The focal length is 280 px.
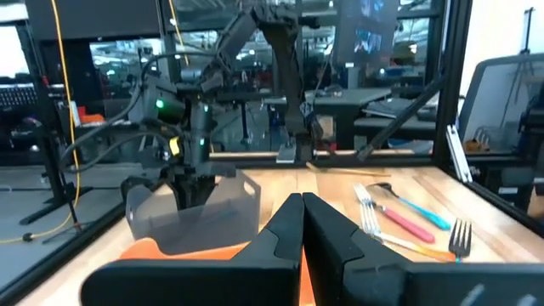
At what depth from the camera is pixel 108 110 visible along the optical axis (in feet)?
8.24

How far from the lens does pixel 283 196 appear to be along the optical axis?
60.1cm

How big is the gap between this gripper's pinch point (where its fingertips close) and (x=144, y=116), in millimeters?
363

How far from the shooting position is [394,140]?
103.4 cm

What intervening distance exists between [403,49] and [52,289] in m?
4.01

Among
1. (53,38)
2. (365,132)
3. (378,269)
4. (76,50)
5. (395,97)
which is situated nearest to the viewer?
(378,269)

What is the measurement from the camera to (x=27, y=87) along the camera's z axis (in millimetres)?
2157

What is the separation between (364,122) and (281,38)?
615mm

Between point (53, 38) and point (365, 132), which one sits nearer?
point (365, 132)

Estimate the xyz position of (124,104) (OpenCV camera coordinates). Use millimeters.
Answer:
(-1392, -472, 2536)

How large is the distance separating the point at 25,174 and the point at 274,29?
4560mm

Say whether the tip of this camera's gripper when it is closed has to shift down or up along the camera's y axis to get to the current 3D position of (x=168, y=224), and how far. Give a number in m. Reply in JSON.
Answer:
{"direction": "down", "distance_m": 0.077}

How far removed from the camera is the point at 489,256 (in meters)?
0.38

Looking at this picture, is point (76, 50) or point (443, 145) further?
point (76, 50)

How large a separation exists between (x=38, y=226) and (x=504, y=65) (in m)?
3.54

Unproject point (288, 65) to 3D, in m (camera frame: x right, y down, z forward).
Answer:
(0.033, -0.214, 0.649)

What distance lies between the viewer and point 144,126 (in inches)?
16.26

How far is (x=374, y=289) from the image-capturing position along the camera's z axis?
0.149 feet

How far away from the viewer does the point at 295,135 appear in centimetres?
76.6

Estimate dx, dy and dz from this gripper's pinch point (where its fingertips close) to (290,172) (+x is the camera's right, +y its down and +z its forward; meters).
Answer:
(0.032, 0.027, 0.633)

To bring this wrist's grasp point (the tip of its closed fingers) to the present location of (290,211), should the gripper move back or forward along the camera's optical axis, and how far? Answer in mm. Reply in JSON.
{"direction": "back", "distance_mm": 25}

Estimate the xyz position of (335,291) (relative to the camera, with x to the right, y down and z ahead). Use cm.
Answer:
(1.4, 3.2, 6.5)

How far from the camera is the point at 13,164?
372.7 cm

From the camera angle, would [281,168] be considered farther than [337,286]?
Yes

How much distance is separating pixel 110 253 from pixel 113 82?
4086 millimetres

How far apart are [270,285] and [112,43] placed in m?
4.54

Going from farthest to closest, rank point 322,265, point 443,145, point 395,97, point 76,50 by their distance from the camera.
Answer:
point 76,50
point 395,97
point 443,145
point 322,265
